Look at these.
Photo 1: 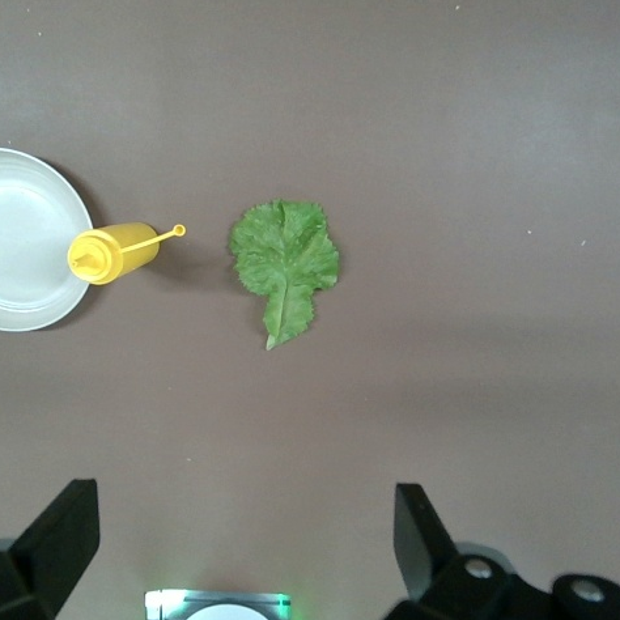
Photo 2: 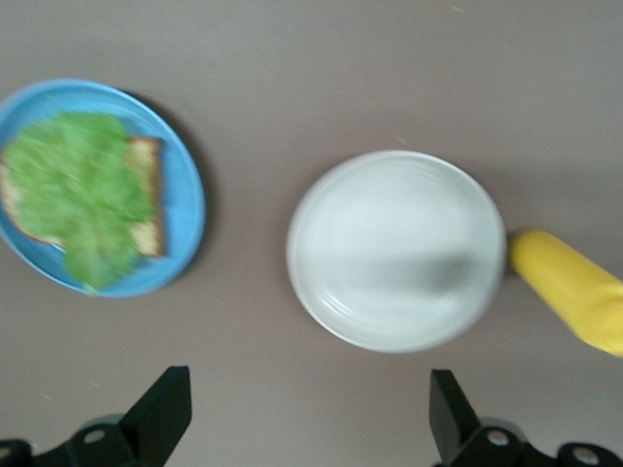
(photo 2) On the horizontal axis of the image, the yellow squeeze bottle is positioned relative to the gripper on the right.
